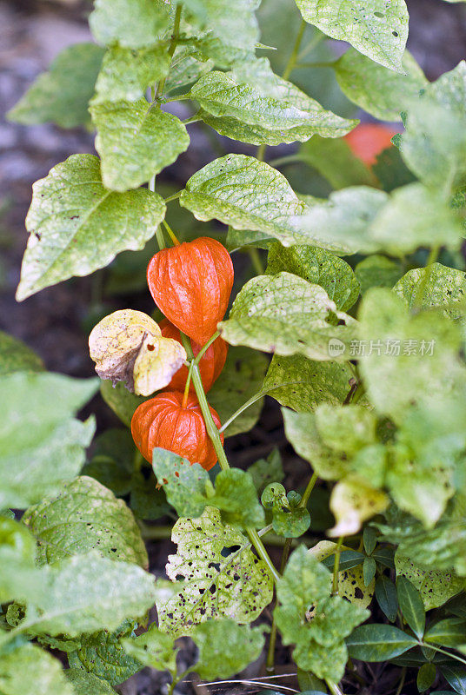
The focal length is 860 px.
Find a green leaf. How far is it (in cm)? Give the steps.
Position in the image: (263, 107)
Edge pixels: (192, 89), (350, 129)
Size in the image = √((350 − 192)² + (129 − 89)²) = 163 px
Actual size ≈ 8.5 cm
Distance = focal length × actual size ÷ size in the image = 860 × 8.5 ÷ 163 = 44.8 cm
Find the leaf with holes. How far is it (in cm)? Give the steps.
Position in the image: (83, 224)
Edge pixels: (22, 266), (143, 189)
Size in the image = √((143 − 22)² + (266 − 189)²) = 143 px
Actual size ≈ 6.9 cm
Distance = focal length × actual size ÷ size in the image = 860 × 6.9 ÷ 143 = 41.5 cm
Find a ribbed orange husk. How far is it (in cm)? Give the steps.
Position in the image: (192, 285)
Edge pixels: (189, 241), (199, 344)
Size in the image = √((199 − 189)² + (344 − 241)²) = 103 px
Actual size ≈ 5.4 cm
Distance = focal length × actual size ÷ size in the image = 860 × 5.4 ÷ 103 = 45.1 cm
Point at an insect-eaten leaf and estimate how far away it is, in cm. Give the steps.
Position in the image: (135, 352)
Edge pixels: (93, 328), (173, 373)
Size in the image = √((173 − 93)² + (373 − 328)²) = 92 px
Actual size ≈ 4.6 cm
Distance = focal length × actual size ÷ size in the image = 860 × 4.6 ÷ 92 = 43.0 cm
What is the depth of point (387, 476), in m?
0.352
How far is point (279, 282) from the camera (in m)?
0.436
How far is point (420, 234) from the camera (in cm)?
33.0
